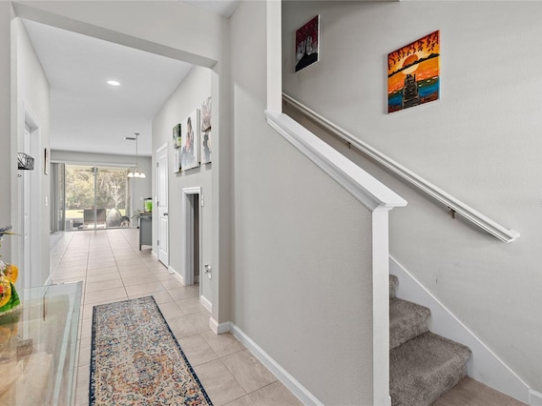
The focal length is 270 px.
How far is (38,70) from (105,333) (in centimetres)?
327

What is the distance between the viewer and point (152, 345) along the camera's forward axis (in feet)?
7.66

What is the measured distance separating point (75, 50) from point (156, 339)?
3360 millimetres

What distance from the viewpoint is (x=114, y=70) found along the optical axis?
3.68 meters

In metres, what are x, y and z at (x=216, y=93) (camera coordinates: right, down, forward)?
(-0.51, -1.02, 2.56)

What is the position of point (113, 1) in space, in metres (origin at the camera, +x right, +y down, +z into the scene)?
(-1.15, -1.47, 2.00)

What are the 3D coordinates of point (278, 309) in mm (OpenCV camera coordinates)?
(49, 743, 1915)

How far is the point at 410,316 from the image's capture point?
6.68 feet

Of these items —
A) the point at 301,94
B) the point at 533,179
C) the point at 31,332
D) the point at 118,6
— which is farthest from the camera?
the point at 301,94

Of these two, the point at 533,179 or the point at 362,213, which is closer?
the point at 362,213

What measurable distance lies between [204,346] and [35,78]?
360cm

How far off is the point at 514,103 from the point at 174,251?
4355mm

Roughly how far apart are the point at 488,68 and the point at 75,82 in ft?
16.4

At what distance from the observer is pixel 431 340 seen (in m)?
2.02

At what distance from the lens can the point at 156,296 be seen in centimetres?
347

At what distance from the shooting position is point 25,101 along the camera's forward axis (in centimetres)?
272

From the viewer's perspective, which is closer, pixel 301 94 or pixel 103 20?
pixel 103 20

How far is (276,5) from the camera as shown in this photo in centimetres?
205

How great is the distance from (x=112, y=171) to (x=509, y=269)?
38.6 feet

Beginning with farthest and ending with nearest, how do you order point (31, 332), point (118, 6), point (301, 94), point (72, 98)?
point (72, 98) → point (301, 94) → point (118, 6) → point (31, 332)

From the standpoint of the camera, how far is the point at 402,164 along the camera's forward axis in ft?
7.63

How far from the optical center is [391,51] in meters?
2.38

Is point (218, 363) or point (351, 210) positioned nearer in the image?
point (351, 210)
